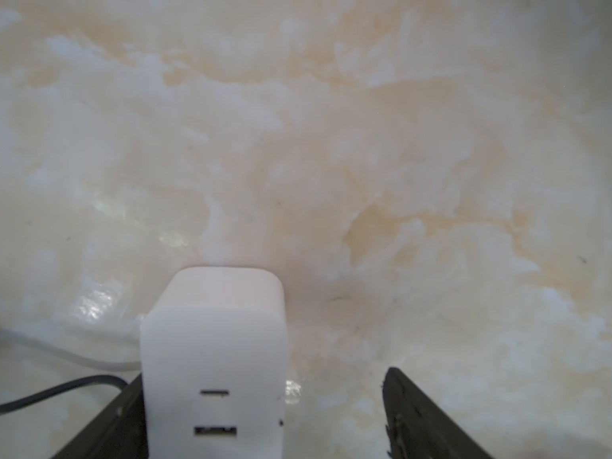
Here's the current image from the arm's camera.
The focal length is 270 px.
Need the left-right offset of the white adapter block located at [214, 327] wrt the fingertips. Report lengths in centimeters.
1.5 centimeters to the left
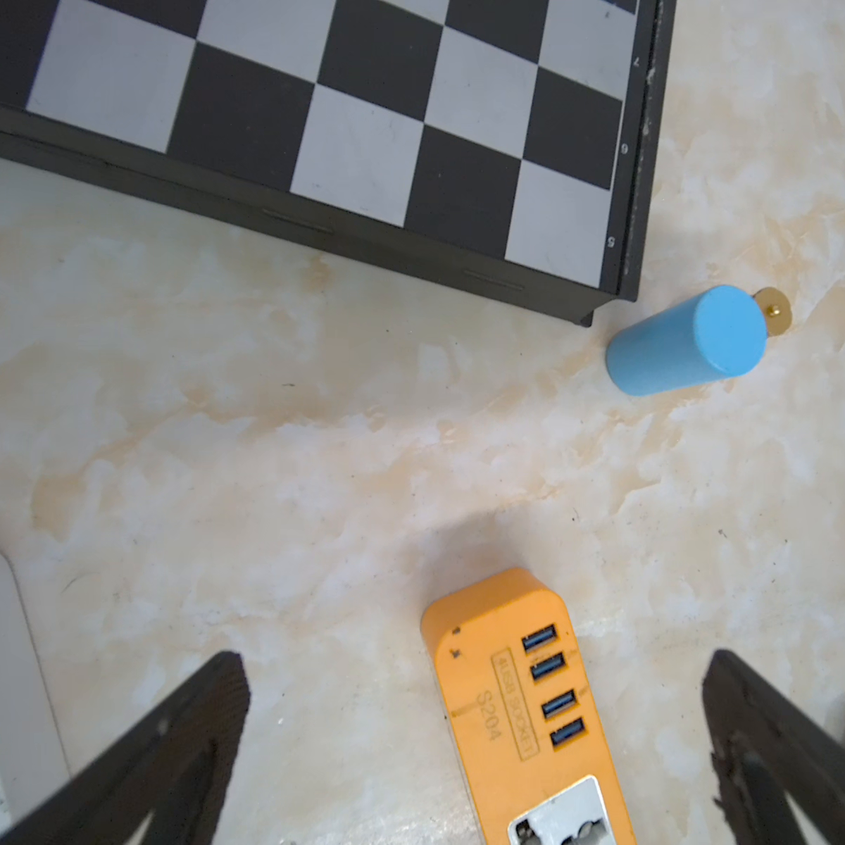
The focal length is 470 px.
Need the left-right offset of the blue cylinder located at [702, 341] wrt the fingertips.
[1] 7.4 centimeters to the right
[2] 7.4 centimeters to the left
1
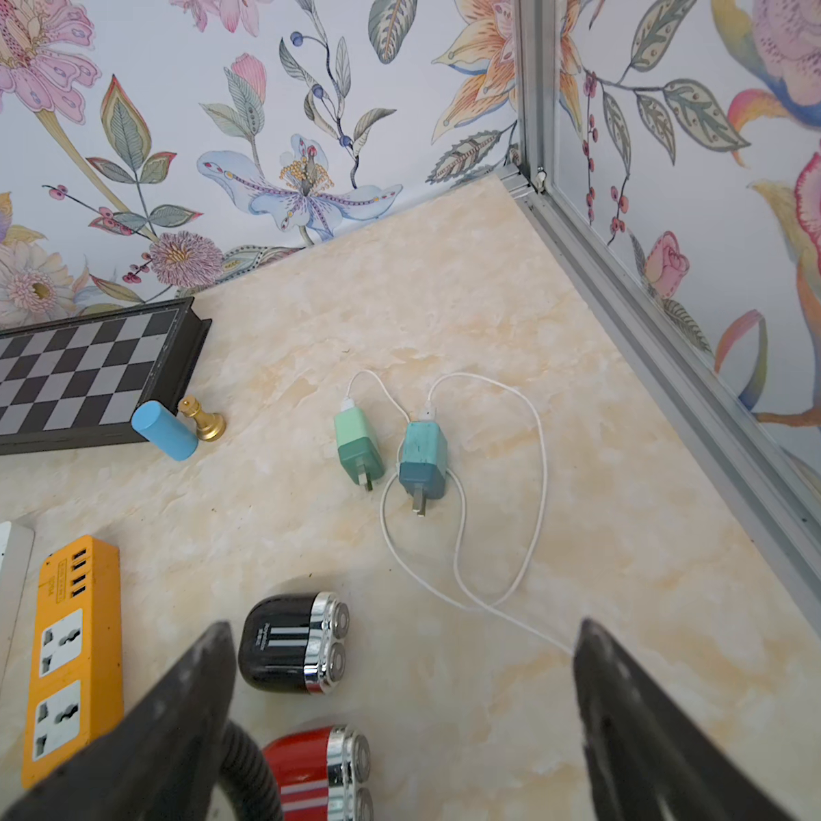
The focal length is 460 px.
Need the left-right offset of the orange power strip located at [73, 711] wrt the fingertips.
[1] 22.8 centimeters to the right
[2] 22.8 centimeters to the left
2
